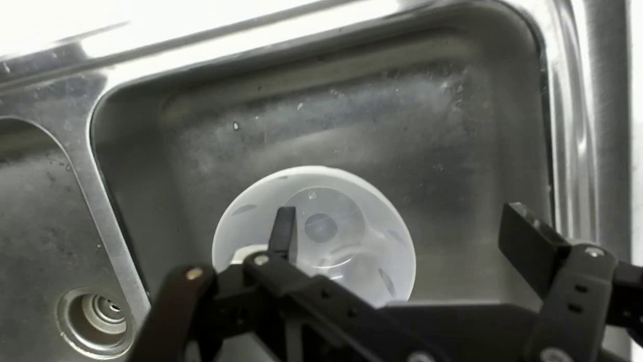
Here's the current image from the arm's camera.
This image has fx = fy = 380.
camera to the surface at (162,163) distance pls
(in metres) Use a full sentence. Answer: Seen from the camera, the surface at (162,163) lies at a depth of 0.416 m.
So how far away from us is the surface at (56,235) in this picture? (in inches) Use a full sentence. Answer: The estimated depth of the surface at (56,235) from the camera is 18.9 in.
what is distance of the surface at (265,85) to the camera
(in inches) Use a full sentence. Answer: Seen from the camera, the surface at (265,85) lies at a depth of 16.1 in.
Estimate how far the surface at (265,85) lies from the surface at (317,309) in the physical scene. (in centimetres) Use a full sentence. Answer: The distance from the surface at (317,309) to the surface at (265,85) is 35.3 cm.
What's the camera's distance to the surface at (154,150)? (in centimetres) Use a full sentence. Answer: The distance between the lens and the surface at (154,150) is 40.2 cm.
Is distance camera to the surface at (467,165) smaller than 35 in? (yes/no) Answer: Yes
